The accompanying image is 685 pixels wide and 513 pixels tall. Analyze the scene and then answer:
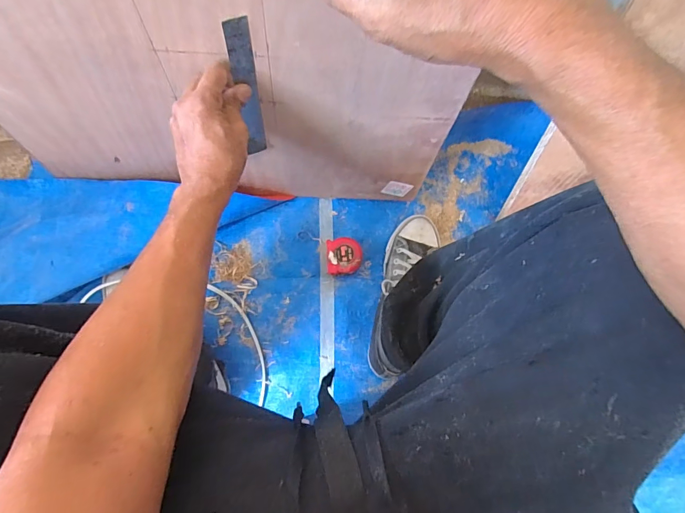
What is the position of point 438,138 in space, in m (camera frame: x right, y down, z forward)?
(0.134, -0.165, 0.547)

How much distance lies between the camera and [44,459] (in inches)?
8.09

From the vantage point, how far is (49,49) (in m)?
0.407

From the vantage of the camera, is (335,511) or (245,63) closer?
(335,511)

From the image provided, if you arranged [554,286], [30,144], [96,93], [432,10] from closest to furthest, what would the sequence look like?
[432,10], [554,286], [96,93], [30,144]

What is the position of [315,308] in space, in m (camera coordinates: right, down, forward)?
(-0.047, 0.091, 0.683)

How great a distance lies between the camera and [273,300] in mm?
678

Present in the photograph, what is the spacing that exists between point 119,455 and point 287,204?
509 mm

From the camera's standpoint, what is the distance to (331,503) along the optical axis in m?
0.252

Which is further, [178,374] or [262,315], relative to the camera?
[262,315]

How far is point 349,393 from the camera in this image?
671 millimetres

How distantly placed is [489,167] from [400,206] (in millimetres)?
193

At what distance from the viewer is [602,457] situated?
0.929ft

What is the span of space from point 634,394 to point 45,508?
0.345 metres

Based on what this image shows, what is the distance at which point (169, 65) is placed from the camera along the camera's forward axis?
42.8 cm

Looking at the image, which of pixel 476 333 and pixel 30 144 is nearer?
pixel 476 333

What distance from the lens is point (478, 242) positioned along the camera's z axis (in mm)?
470

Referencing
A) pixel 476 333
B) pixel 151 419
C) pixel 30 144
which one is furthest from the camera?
pixel 30 144

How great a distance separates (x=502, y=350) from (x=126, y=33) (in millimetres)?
457

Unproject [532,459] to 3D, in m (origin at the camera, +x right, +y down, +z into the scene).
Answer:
(0.133, 0.143, 0.275)

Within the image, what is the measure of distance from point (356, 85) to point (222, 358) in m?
0.474

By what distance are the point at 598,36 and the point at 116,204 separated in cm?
62.7

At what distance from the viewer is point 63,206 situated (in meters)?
0.603
